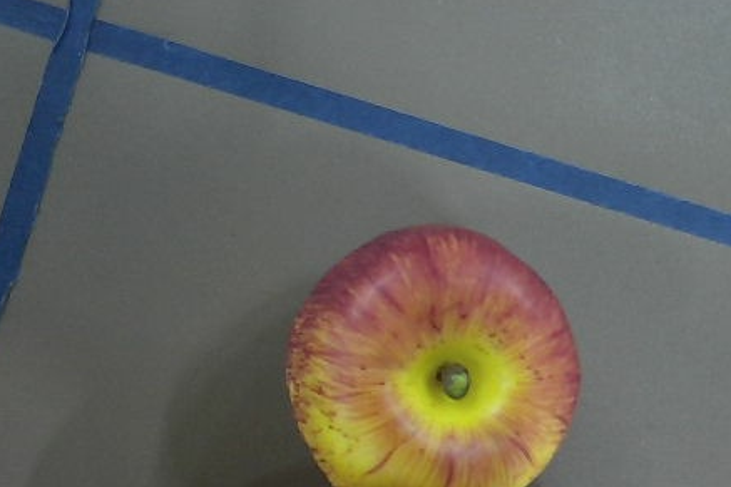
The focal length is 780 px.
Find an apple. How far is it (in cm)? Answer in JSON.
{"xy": [434, 377], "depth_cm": 17.9}
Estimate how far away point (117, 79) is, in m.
0.223
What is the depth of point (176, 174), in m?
0.225
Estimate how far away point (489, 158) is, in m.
0.236
